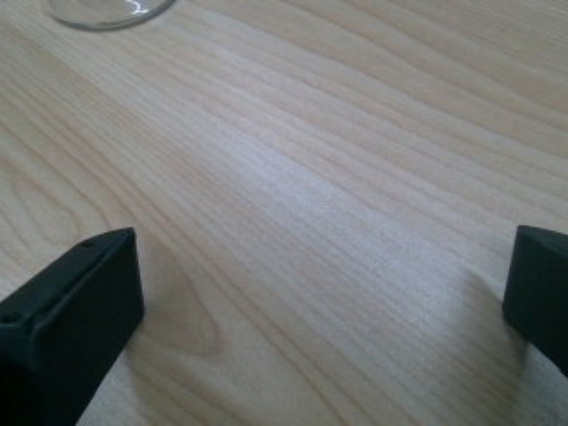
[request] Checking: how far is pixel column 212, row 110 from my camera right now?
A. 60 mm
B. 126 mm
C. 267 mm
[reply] B
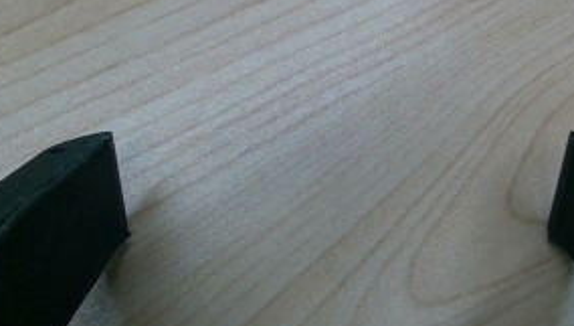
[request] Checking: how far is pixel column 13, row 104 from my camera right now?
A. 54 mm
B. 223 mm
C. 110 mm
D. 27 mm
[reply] C
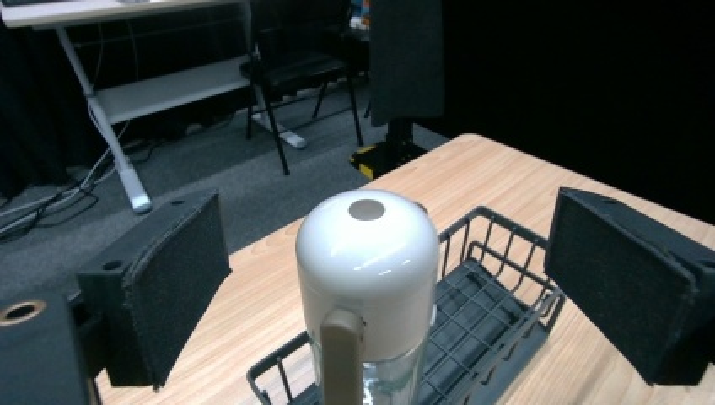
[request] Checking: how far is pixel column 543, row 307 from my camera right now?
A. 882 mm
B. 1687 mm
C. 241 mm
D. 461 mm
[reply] C
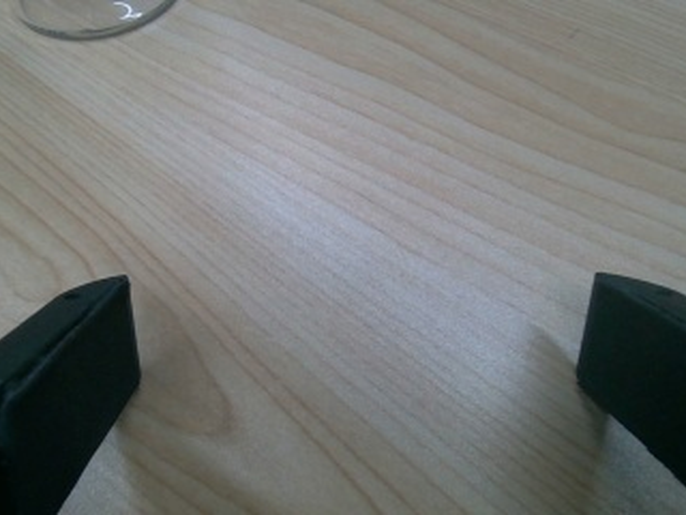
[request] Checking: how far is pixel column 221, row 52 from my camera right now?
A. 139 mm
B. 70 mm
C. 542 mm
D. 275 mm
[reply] A
